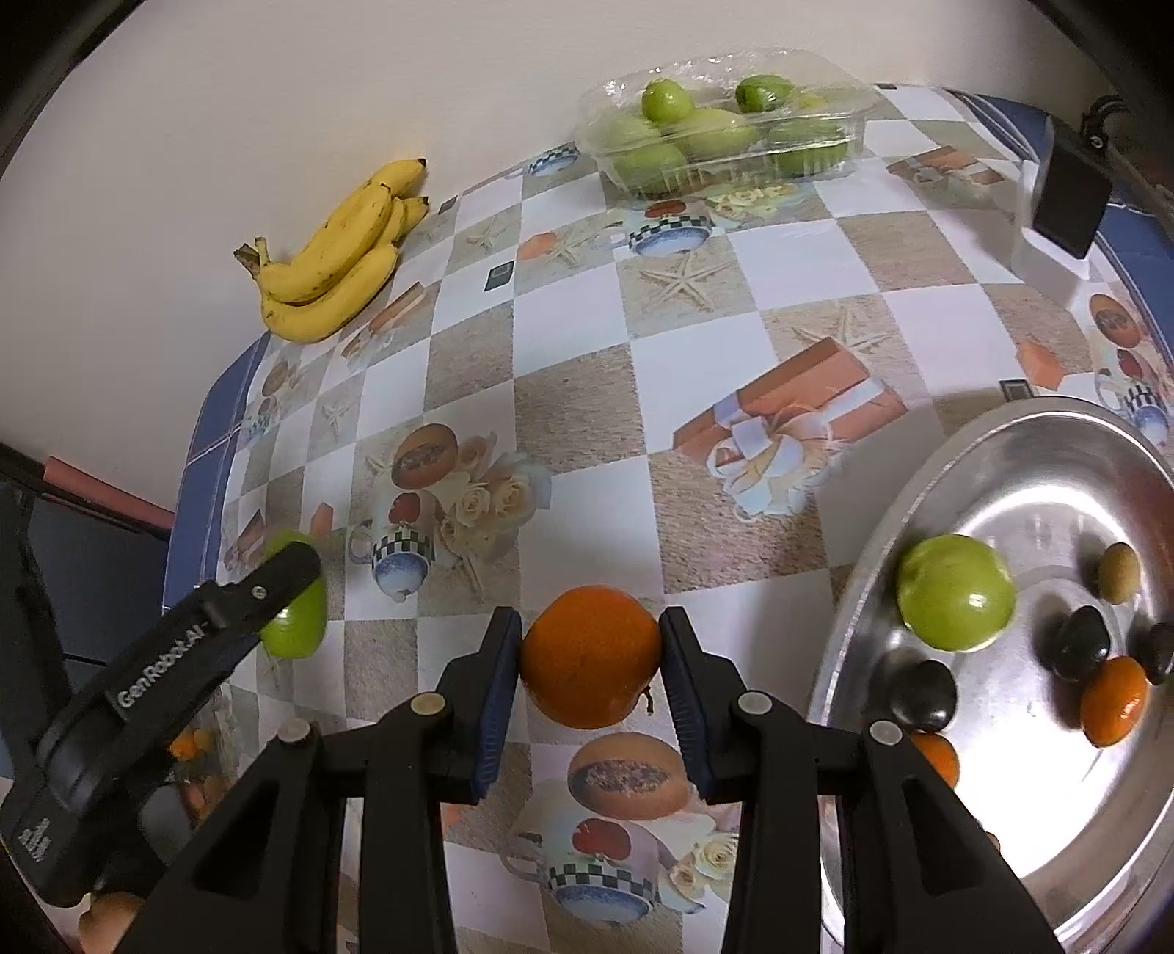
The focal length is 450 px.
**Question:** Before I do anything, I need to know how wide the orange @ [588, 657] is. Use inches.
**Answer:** About 1.3 inches.

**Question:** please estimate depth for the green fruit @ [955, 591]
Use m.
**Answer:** About 0.104 meters.

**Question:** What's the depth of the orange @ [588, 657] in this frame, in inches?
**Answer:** About 4.1 inches.

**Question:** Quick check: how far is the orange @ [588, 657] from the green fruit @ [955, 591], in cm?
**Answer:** About 11.6 centimeters.

